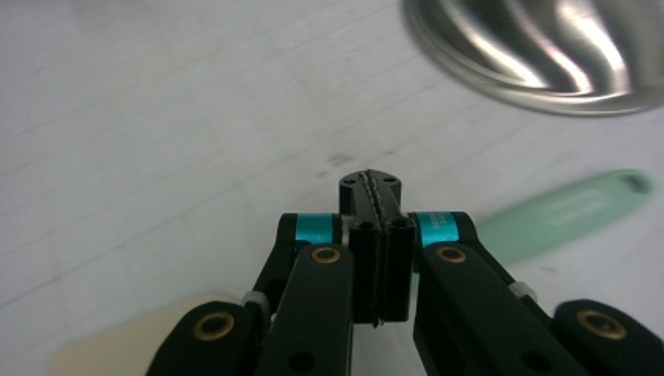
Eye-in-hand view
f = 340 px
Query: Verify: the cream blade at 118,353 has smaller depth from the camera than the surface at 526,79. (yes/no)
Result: yes
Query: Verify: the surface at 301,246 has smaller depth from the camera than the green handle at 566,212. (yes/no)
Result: yes
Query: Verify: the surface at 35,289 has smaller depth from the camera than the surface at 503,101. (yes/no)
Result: yes
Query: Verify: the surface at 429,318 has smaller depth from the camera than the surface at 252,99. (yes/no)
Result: yes
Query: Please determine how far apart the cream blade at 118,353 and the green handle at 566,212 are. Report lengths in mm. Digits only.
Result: 159
